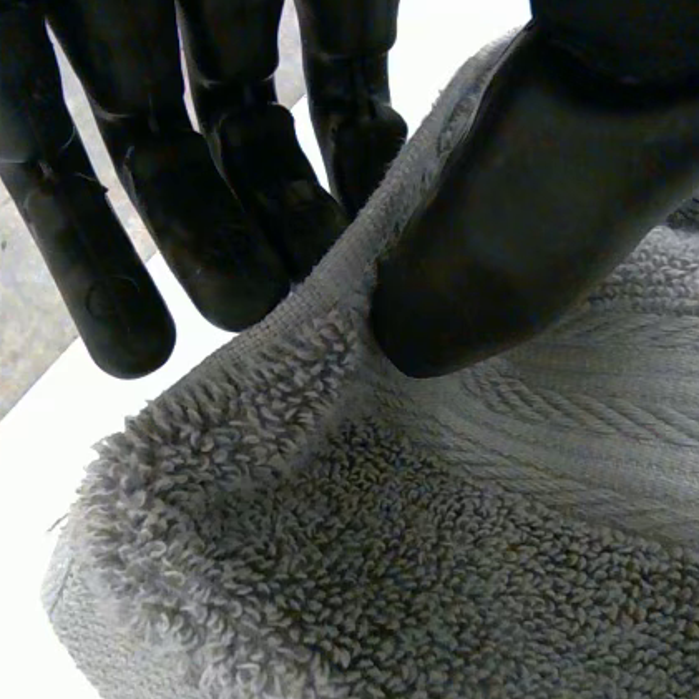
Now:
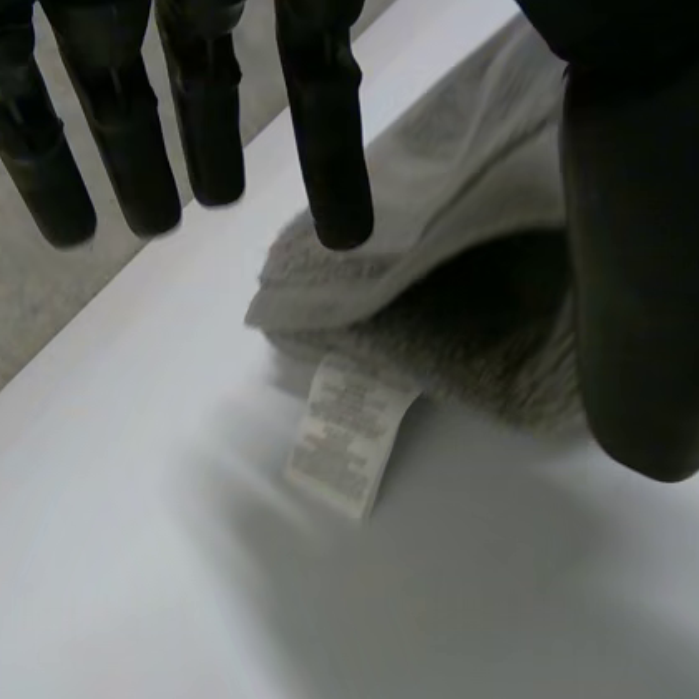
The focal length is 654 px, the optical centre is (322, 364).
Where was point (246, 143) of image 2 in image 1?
hidden
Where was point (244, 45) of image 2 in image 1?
hidden
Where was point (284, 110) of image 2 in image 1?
hidden
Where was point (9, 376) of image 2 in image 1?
out of view
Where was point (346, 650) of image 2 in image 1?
out of view
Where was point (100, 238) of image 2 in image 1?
hidden
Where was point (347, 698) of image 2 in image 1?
out of view
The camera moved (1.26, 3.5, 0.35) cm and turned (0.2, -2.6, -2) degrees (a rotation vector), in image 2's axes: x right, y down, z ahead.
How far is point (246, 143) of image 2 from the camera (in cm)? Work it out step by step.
Same point in image 1: hidden, so can't triangulate
Estimated depth ≈ 65.4 cm
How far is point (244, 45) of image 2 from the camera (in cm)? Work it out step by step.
Same point in image 1: hidden, so can't triangulate
Estimated depth ≈ 63.3 cm
